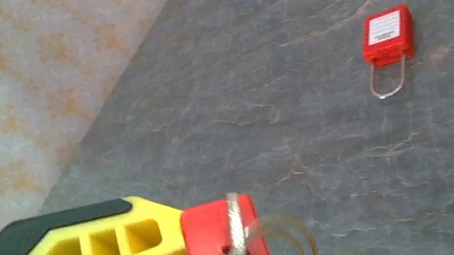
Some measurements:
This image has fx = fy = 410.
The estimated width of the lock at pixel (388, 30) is 4 cm.
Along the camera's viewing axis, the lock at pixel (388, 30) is 34 cm out.
